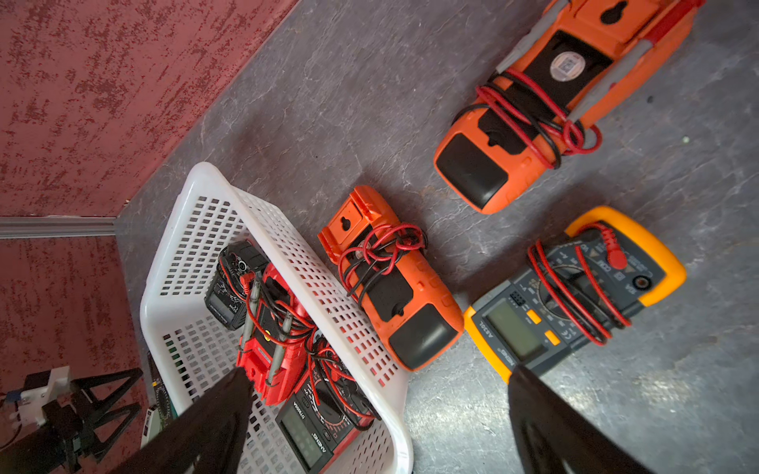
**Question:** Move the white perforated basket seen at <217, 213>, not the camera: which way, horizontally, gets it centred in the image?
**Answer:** right

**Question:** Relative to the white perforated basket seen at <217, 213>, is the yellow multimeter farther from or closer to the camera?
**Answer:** closer

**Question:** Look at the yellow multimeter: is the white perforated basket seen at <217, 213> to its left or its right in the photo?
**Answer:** left

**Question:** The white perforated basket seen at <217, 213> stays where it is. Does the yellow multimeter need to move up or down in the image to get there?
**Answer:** up

